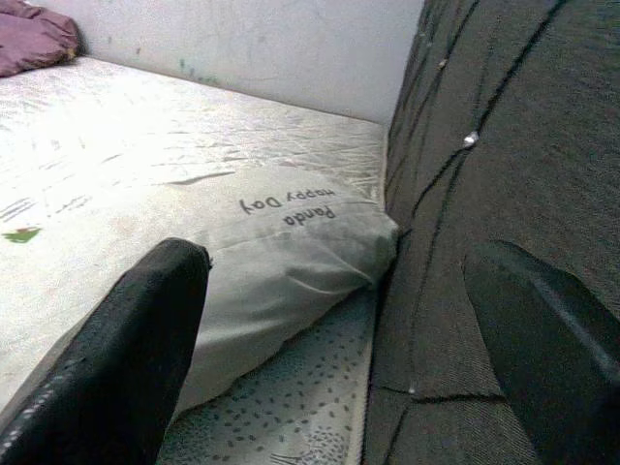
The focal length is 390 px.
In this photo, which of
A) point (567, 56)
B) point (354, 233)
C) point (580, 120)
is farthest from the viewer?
point (354, 233)

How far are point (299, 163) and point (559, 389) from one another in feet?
3.29

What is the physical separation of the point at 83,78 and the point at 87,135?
485 mm

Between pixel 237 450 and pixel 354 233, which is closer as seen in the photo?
pixel 237 450

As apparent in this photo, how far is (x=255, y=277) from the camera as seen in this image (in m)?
0.43

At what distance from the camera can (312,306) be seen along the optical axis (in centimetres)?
48.5

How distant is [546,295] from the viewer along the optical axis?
0.237ft

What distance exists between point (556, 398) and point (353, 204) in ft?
1.75

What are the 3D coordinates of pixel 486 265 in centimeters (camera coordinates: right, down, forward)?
(4.2, 0.9, 9.4)

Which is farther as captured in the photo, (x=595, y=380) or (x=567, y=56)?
(x=567, y=56)

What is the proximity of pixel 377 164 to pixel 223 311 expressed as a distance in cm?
82.5

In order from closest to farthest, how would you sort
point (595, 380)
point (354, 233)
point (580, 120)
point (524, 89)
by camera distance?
point (595, 380) < point (580, 120) < point (524, 89) < point (354, 233)

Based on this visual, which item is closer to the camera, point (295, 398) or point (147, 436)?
point (147, 436)

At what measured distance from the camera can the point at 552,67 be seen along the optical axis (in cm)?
22.4

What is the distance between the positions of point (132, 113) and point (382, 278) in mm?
916

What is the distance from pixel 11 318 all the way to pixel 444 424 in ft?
1.21

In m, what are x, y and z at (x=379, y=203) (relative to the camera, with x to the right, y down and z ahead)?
(0.158, -0.061, 0.929)

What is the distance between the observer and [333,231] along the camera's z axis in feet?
1.77

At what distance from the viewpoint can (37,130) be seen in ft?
3.15

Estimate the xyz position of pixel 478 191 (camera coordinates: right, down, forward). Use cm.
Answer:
(12.4, -2.9, 29.4)

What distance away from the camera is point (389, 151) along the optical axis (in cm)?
115.2

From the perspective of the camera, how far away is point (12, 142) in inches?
34.93

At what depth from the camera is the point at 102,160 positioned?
2.914 feet
